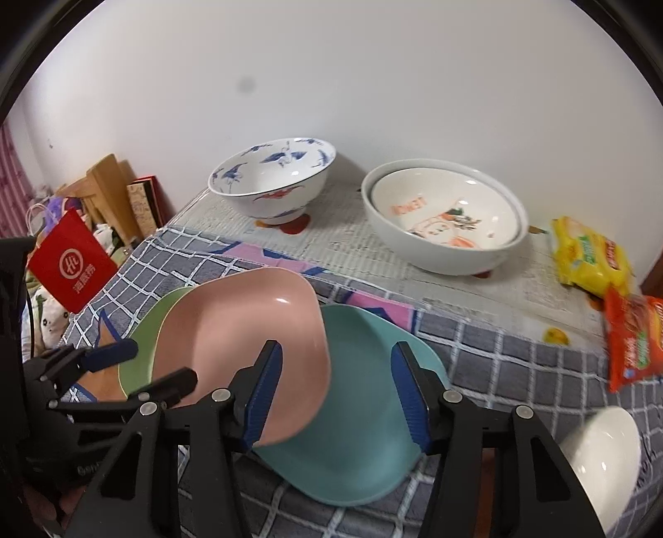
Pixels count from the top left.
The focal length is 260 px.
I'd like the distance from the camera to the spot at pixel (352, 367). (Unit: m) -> ~0.207 meters
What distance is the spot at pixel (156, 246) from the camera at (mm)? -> ~343 millimeters
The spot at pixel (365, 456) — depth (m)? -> ~0.156 meters
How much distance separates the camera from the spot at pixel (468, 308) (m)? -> ~0.225 meters
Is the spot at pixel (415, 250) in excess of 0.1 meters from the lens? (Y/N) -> Y
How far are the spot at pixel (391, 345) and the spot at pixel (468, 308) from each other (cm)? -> ~9.1 centimeters
